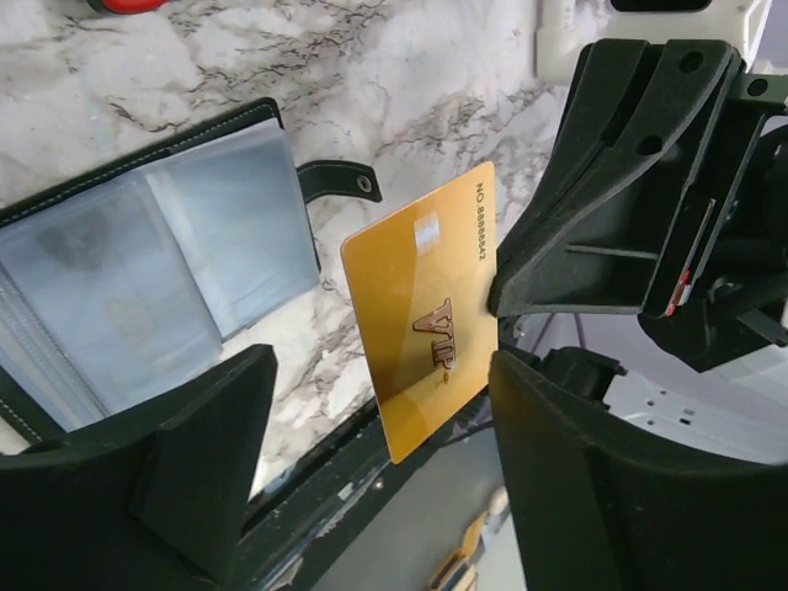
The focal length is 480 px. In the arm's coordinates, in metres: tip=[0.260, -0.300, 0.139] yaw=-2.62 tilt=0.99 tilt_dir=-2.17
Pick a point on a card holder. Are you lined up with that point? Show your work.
Card holder: pixel (138, 264)
Where the gripper would land if it went straight down: (376, 362)
Error right in the picture ≈ -0.014 m
Error up in the picture ≈ 0.009 m
Picture right, in the arm's axes = (cos(yaw), sin(yaw)) = (cos(-2.62), sin(-2.62)) = (-0.867, -0.498)
Picture up, in the arm's axes = (-sin(yaw), cos(yaw)) = (0.498, -0.867)
Move = error right * picture right + error up * picture up = -0.014 * (-0.867, -0.498) + 0.009 * (0.498, -0.867) = (0.017, -0.001) m
New position = tip + move = (0.260, -0.300) + (0.017, -0.001) = (0.277, -0.301) m
Distance to move = sqrt(0.017^2 + (-0.001)^2) = 0.017 m
Lined up (within 0.02 m)? 0.017 < 0.02, so yes
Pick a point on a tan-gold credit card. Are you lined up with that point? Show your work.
Tan-gold credit card: pixel (420, 267)
Where the gripper would land if it went straight down: (376, 362)
Error right in the picture ≈ 0.004 m
Error up in the picture ≈ 0.035 m
Picture right, in the arm's axes = (cos(yaw), sin(yaw)) = (cos(-2.62), sin(-2.62)) = (-0.867, -0.498)
Picture up, in the arm's axes = (-sin(yaw), cos(yaw)) = (0.498, -0.867)
Move = error right * picture right + error up * picture up = 0.004 * (-0.867, -0.498) + 0.035 * (0.498, -0.867) = (0.014, -0.032) m
New position = tip + move = (0.260, -0.300) + (0.014, -0.032) = (0.274, -0.332) m
Distance to move = sqrt(0.014^2 + (-0.032)^2) = 0.035 m
Lined up (within 0.02 m)? 0.035 >= 0.02, so no
